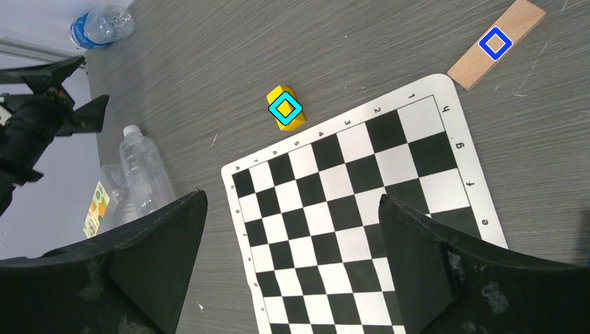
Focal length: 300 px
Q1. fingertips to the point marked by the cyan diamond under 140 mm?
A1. no

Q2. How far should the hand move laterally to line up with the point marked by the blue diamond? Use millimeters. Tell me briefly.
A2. Something like 171 mm to the right.

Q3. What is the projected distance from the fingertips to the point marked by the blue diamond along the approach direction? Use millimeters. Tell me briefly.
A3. Close to 160 mm.

